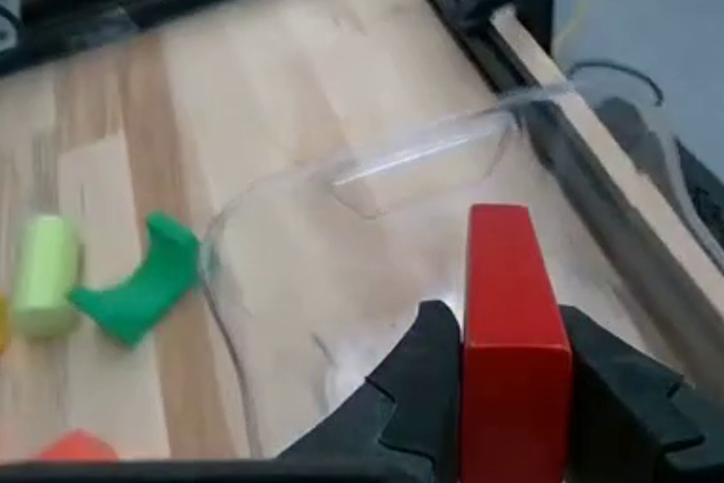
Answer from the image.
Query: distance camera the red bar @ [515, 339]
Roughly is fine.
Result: Around 0.09 meters
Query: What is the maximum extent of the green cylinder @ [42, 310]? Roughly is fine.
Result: Around 0.06 meters
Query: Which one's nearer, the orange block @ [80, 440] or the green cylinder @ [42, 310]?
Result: The orange block
